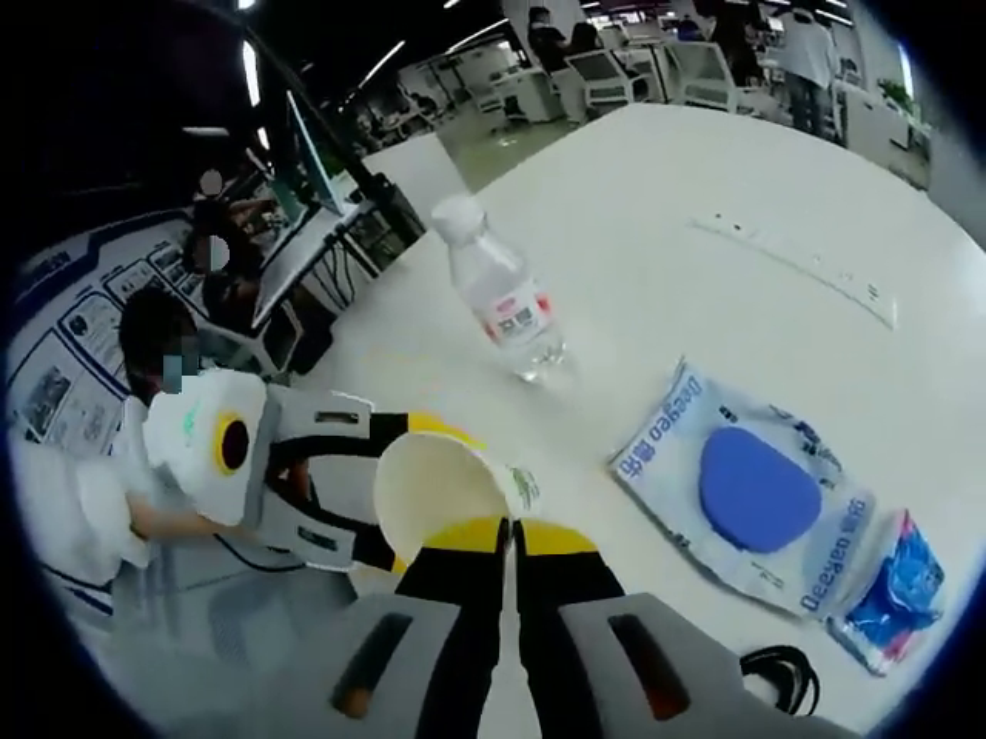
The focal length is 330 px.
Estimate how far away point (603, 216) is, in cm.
40.6
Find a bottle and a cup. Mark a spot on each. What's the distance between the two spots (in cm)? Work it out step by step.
Bottle: pixel (495, 280), depth ≈ 20.9 cm
Cup: pixel (436, 484), depth ≈ 13.3 cm
Gap across the image ≈ 11.2 cm
Depth gap = 20.9 − 13.3 = 7.6 cm
Distance = √(gap across the image² + depth gap²) = √(11.2² + 7.6²) = 13.5 cm
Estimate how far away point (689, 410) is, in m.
0.221
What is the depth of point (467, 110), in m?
3.758
